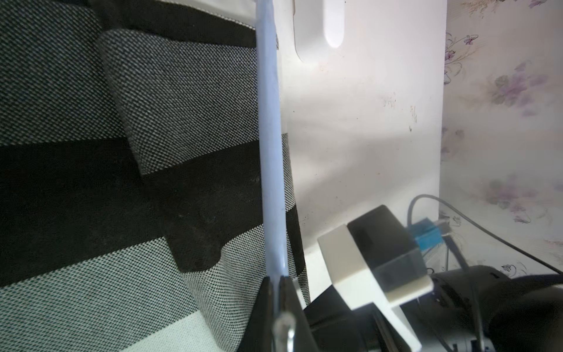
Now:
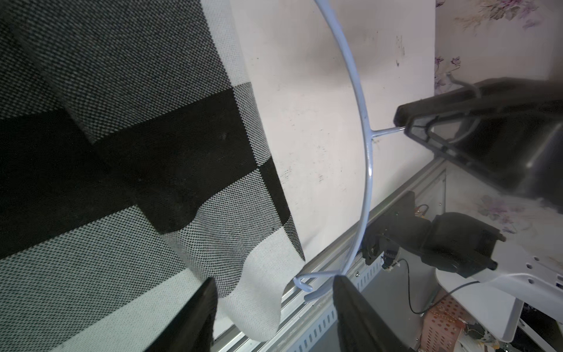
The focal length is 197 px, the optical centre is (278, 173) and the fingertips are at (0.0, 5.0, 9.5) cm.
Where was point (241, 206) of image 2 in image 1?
[260, 251]
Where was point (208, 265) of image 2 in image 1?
[226, 313]
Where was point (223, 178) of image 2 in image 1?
[248, 220]
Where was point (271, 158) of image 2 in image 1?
[296, 206]
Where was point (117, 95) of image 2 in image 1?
[176, 133]
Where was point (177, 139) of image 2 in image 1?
[216, 178]
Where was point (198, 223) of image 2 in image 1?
[222, 264]
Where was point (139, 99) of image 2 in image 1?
[192, 137]
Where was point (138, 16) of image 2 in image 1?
[206, 68]
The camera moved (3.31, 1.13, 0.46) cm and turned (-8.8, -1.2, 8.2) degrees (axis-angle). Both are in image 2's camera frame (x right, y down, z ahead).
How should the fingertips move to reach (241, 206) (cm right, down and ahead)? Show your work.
In image 1: (260, 251)
Lens distortion: small
With the camera's turn undone = (260, 251) rotated by (8.8, 1.2, -8.2) degrees = (274, 219)
Disparity in x = 274 − 241 = 33 px
Pixels from centre = 274 − 278 = -4 px
Depth = (focal length × move right − pixels from centre × move ahead) / disparity = (197 × 3.31 − (-4) × 0.46) / 33 = (652.07 − (-1.84)) / 33 = 653.91 / 33 = 19.8 cm
Right of the camera ≈ -3.7 cm
Down from the camera ≈ 3.1 cm
Offset = (right, down, depth) − fingertips = (-3.7, 3.1, 19.8) − (0.0, 5.0, 9.5) = (-3.7, -1.9, 10.3) cm
Between the fingers? no
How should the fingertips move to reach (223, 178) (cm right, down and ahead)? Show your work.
In image 1: (248, 220)
Lens distortion: small
With the camera's turn undone = (248, 220) rotated by (8.8, 1.2, -8.2) degrees = (258, 192)
Disparity in x = 258 − 223 = 35 px
Pixels from centre = 258 − 278 = -20 px
Depth = (focal length × move right − pixels from centre × move ahead) / disparity = (197 × 3.31 − (-20) × 0.46) / 35 = (652.07 − (-9.2)) / 35 = 661.27 / 35 = 18.9 cm
Right of the camera = (x − centre x) × depth / focal length = (223 − 278) × 18.9 / 197 = -5.3 cm
Down from the camera = (y − centre y) × depth / focal length = (178 − 173) × 18.9 / 197 = 0.5 cm
Offset = (right, down, depth) − fingertips = (-5.3, 0.5, 18.9) − (0.0, 5.0, 9.5) = (-5.3, -4.5, 9.4) cm
Between the fingers? no
